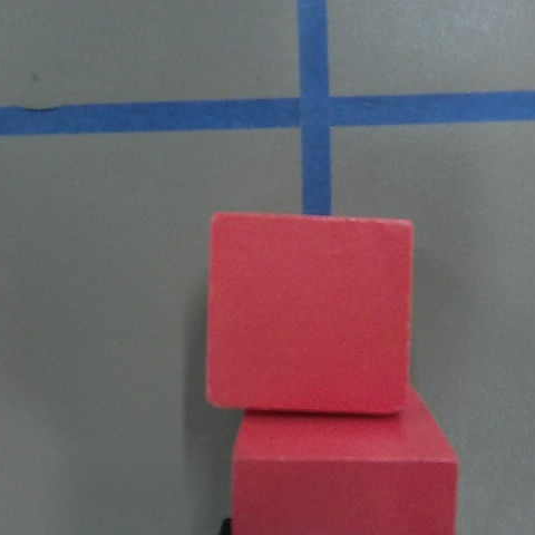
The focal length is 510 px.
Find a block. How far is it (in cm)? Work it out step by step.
Position in the image: (310, 292)
Endpoints: (209, 309), (409, 317)
Size in the image = sqrt((409 - 209)^2 + (317 - 309)^2) = 200 px
True size ≈ 5.1 cm
Depth = focal length * true size / size in the image = 510 * 5.1 / 200 = 13.0 cm
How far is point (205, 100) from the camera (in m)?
0.179
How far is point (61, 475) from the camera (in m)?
0.185
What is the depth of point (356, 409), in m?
0.130
